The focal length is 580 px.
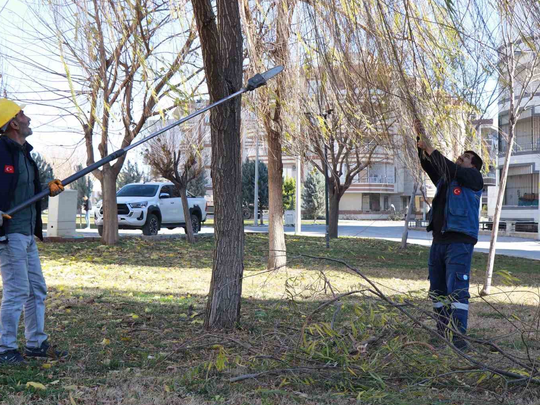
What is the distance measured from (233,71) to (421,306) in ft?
8.99

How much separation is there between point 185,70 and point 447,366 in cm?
504

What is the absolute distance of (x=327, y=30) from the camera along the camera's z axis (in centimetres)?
451

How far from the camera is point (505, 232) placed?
3275cm

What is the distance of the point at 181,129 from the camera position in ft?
29.1

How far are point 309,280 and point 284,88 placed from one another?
329 cm

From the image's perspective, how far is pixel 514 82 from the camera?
9483mm

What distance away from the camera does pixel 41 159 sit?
4124cm

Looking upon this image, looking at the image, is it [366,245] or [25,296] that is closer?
[25,296]

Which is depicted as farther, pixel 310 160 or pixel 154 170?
pixel 154 170

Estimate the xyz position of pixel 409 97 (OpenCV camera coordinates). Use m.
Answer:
(0.99, -0.74, 4.06)

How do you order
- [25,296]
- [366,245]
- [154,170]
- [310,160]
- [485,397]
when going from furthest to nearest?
[154,170]
[366,245]
[310,160]
[25,296]
[485,397]

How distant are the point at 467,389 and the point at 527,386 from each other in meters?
0.41

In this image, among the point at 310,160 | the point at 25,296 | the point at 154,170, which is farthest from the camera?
the point at 154,170

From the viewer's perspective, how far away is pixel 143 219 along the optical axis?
18.4 m

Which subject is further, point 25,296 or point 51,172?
point 51,172

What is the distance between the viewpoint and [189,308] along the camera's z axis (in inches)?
266

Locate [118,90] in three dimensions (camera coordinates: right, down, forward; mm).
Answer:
(-2671, -1964, 10139)

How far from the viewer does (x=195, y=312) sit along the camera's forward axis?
645cm

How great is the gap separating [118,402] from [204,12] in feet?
11.3

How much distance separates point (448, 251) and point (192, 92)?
11.8 feet

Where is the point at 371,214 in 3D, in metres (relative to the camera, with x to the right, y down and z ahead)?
(10.56, 1.23, 59.49)

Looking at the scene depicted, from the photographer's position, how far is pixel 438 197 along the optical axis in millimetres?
5509
